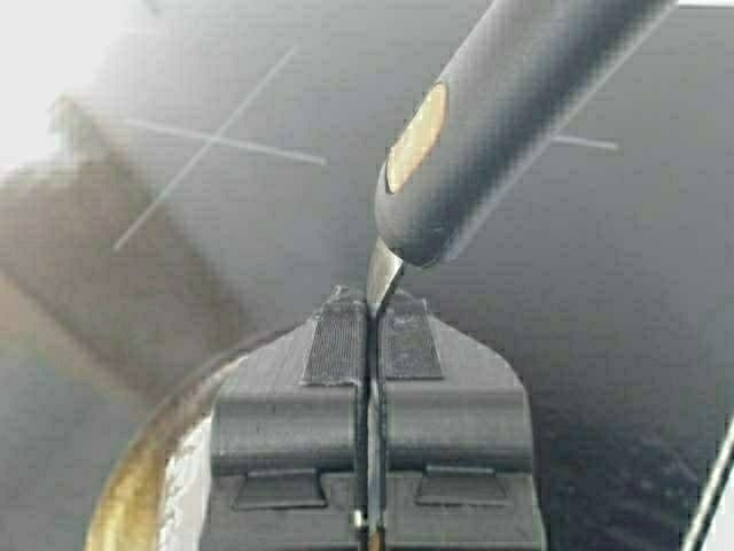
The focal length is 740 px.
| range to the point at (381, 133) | 51.0 centimetres |
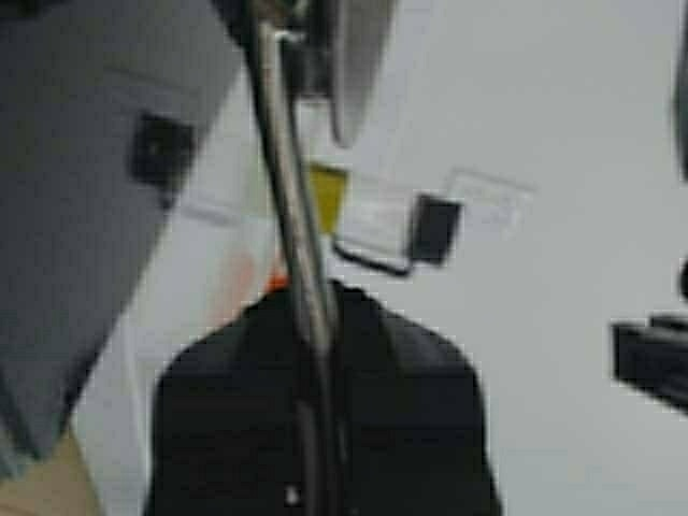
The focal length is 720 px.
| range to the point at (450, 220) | 79.2 centimetres |
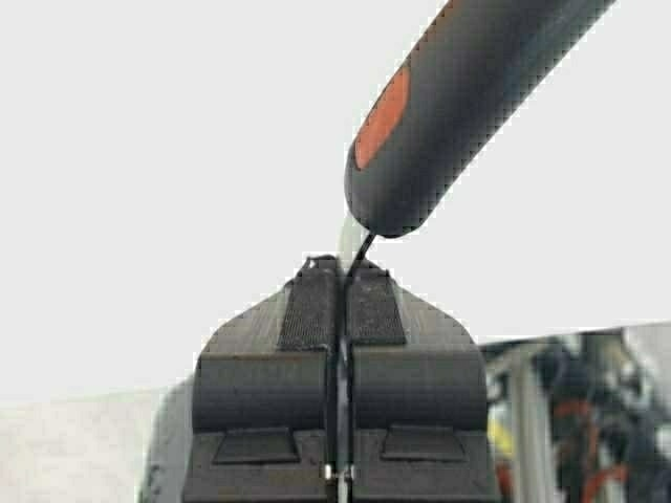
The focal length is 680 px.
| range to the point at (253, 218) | 37.1 centimetres |
